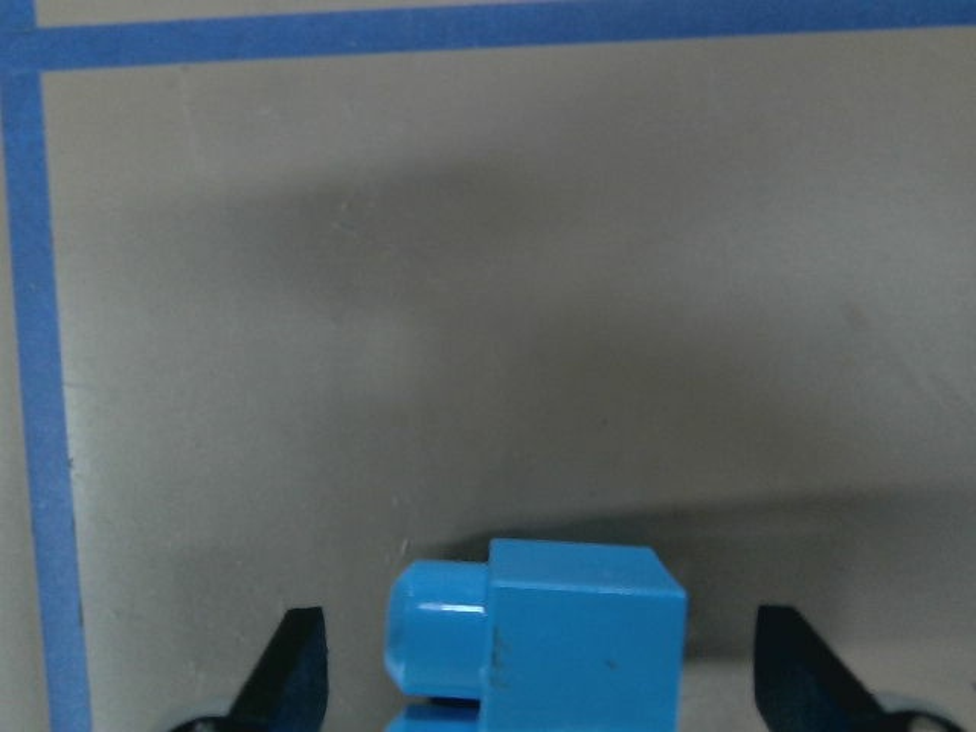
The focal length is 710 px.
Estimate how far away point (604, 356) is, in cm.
16.4
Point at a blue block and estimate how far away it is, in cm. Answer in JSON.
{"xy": [557, 633], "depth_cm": 13.4}
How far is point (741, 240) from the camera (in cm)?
16.3
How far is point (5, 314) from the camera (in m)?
0.16
